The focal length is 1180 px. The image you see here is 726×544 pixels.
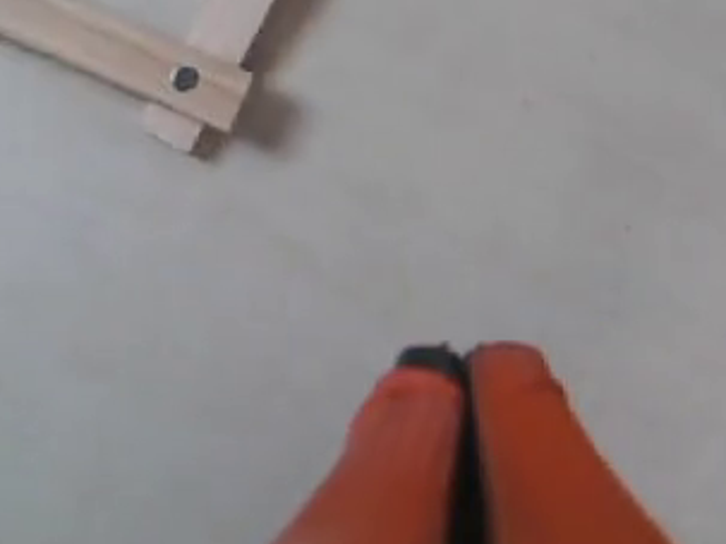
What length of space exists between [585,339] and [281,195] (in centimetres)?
9.4

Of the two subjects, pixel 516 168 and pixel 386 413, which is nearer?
pixel 386 413

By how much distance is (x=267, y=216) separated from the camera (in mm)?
336

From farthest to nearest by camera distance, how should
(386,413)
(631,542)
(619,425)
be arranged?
(619,425)
(386,413)
(631,542)

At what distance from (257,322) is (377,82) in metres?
0.075

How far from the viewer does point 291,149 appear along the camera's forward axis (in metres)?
0.338

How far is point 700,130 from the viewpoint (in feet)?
1.059

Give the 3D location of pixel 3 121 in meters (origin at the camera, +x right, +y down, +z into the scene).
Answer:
(-0.102, -0.044, 0.348)

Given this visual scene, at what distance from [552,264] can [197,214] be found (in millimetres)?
100

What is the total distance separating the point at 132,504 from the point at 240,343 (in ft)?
0.160

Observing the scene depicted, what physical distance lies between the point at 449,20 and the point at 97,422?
0.147 metres

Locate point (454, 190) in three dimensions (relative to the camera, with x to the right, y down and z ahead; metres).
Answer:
(0.025, -0.023, 0.330)

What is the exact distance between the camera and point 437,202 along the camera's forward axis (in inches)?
13.01

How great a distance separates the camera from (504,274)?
326 millimetres

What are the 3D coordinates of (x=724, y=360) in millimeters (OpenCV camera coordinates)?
(97, 24, 315)

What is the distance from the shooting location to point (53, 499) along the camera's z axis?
0.333 meters

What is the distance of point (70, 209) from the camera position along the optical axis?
13.50 inches

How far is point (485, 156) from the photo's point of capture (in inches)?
13.00

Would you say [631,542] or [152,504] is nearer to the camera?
[631,542]

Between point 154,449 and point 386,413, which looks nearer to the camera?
point 386,413

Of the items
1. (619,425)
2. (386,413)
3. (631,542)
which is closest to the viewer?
(631,542)

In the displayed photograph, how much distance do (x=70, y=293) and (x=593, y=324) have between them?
5.67 inches

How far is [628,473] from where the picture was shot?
315 mm
